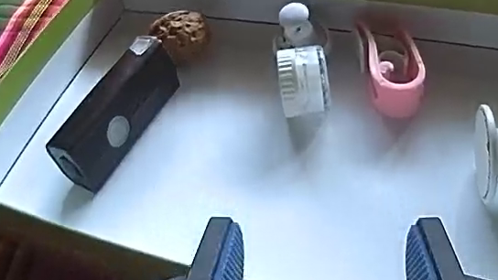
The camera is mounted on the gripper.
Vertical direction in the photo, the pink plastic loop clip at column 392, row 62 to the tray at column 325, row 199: down.
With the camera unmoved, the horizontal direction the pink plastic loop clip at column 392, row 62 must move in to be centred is left.
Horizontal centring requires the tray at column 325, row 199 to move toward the left.
